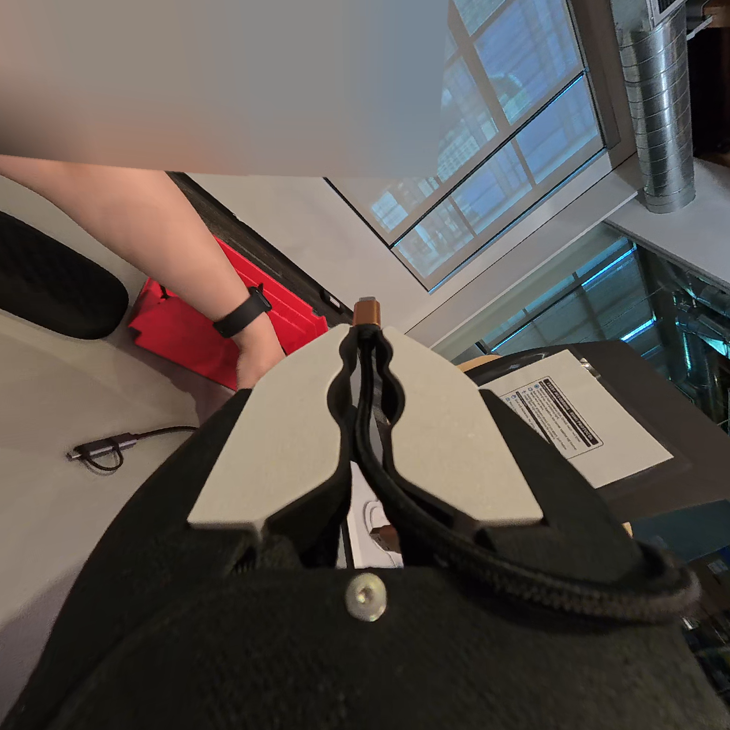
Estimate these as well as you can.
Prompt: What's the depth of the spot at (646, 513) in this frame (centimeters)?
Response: About 40.5 cm from the camera.

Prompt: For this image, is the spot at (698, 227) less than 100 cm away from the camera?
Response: No.

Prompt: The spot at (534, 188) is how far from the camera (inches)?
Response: Approximately 128.4 in.

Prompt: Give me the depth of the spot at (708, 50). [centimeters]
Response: 236.0 cm.

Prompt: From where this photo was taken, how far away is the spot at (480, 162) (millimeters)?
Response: The camera is 3000 mm from the spot at (480, 162).

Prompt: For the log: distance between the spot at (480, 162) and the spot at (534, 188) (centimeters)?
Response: Roughly 66.3 cm in a straight line.

